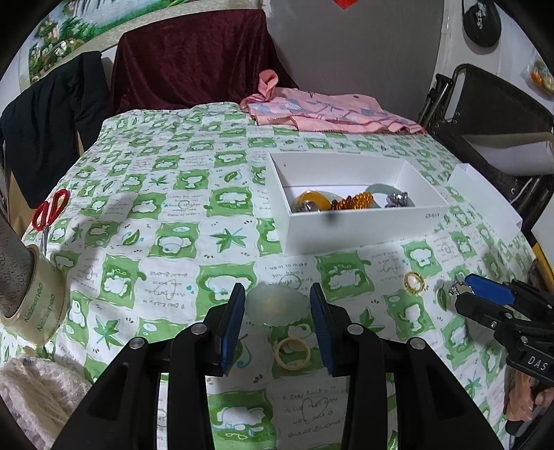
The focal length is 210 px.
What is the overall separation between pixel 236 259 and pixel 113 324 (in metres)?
0.114

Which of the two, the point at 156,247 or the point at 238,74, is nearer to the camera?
the point at 156,247

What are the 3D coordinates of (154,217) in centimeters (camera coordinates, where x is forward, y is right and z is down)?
(18.9, -12.5, -1.8)

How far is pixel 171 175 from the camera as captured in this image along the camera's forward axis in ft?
0.790

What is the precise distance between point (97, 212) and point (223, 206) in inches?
6.60

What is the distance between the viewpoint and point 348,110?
434mm

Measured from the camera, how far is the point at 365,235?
176mm

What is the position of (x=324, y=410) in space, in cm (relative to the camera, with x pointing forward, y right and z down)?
(9.5, 2.8, 10.6)

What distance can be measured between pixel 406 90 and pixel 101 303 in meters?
1.107

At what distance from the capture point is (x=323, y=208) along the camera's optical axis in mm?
197

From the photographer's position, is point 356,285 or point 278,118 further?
point 278,118

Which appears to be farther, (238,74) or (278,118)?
(238,74)

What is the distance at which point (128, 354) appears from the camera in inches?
2.19

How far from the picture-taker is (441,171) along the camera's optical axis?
33.8cm

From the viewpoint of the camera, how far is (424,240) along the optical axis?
0.655 ft

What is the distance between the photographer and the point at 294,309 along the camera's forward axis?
13.8 centimetres

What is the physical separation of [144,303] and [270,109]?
43.9cm
